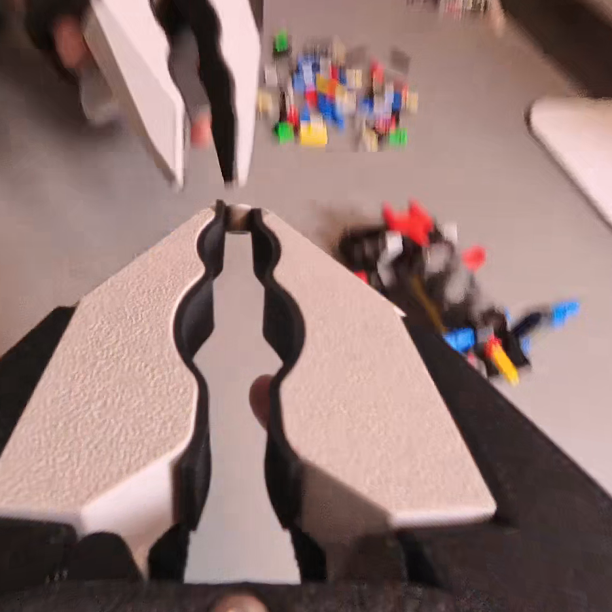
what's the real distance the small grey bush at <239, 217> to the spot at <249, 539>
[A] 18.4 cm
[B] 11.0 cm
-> B
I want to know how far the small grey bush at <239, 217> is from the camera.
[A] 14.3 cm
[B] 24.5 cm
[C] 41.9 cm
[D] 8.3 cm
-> A
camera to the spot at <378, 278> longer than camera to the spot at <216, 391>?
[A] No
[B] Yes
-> B
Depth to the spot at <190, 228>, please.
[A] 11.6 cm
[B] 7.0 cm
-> A
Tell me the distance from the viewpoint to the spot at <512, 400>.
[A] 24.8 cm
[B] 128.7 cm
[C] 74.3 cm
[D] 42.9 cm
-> A
